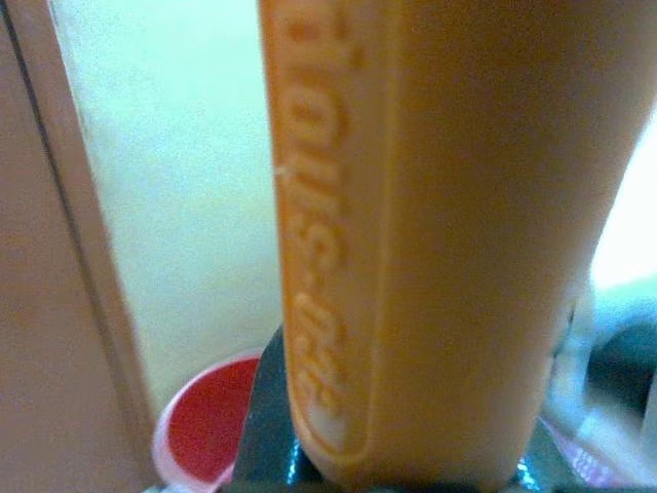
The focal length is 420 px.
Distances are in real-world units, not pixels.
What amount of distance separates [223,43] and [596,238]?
0.611 metres

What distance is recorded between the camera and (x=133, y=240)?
58.7 cm

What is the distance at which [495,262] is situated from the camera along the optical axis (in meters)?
0.046

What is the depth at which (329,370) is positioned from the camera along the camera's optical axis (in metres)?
0.061

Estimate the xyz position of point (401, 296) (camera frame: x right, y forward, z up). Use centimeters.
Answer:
(0.8, 5.0, -0.6)

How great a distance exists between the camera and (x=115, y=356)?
64.4 centimetres

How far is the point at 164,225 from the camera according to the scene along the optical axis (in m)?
0.608

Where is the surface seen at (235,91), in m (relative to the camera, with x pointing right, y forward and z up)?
(-0.138, 0.595, 0.221)

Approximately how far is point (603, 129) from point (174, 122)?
59.8cm

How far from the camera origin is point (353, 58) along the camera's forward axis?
0.041m

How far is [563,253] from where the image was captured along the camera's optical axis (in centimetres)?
4.6

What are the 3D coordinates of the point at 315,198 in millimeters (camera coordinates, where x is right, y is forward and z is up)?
(-2, 51, 6)

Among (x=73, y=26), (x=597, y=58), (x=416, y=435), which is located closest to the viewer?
(x=597, y=58)

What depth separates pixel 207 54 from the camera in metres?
0.559

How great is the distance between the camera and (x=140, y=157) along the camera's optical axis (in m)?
0.550

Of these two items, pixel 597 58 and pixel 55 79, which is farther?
pixel 55 79

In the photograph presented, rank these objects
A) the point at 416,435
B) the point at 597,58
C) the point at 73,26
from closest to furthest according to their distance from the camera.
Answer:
the point at 597,58 < the point at 416,435 < the point at 73,26

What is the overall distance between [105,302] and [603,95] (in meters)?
0.666

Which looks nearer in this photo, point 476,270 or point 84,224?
point 476,270

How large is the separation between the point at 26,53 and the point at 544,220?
21.96 inches

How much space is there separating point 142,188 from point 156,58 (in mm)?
169

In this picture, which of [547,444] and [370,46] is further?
[547,444]

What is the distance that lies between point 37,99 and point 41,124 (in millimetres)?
28
